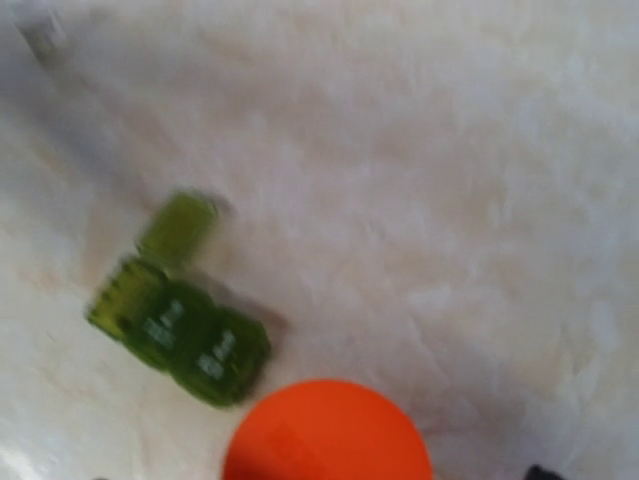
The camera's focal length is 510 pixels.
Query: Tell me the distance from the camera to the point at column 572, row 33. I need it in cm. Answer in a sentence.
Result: In this image, the depth of the point at column 572, row 33 is roughly 32.7 cm.
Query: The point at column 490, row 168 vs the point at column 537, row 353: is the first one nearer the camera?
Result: no
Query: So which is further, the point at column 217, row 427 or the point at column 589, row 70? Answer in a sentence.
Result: Measured from the camera, the farther of the point at column 217, row 427 and the point at column 589, row 70 is the point at column 589, row 70.
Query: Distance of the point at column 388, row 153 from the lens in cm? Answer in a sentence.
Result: The camera is separated from the point at column 388, row 153 by 28.8 cm.
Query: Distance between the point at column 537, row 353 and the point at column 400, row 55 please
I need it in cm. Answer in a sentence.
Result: The real-world distance between the point at column 537, row 353 and the point at column 400, row 55 is approximately 20.9 cm.
